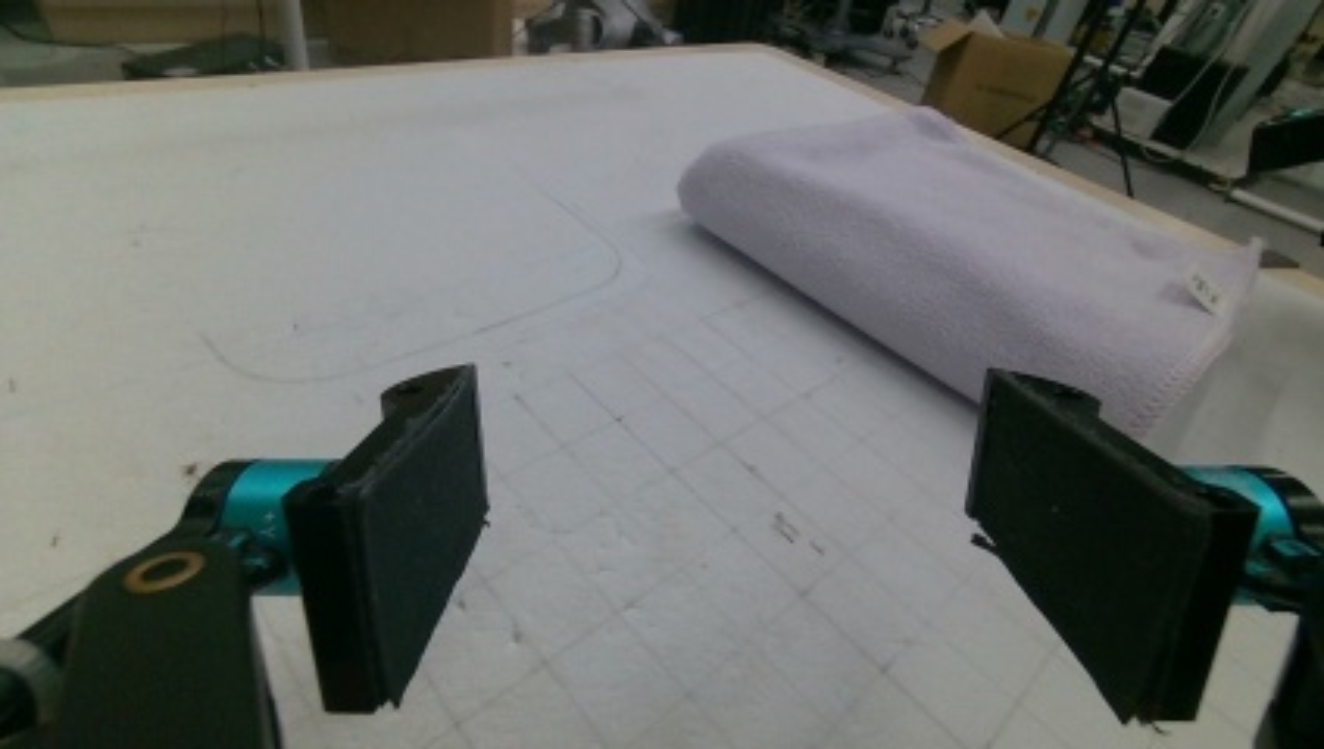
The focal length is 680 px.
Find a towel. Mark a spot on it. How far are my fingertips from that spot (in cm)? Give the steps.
Where the fingertips would meet: pixel (720, 419), depth ≈ 11.4 cm
Towel: pixel (950, 260), depth ≈ 23.2 cm
Ahead = object depth − fingertip depth = 23.2 − 11.4 = 11.8 cm
Right of the fingertips ≈ 8.9 cm
Down from the fingertips ≈ -4.7 cm
Straight-line distance = √(ahead² + right² + down²) = √(11.8² + 8.9² + (-4.7)²) = 15.5 cm
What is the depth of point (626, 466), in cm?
18.6
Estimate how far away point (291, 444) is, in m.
0.172
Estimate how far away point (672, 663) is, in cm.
14.6
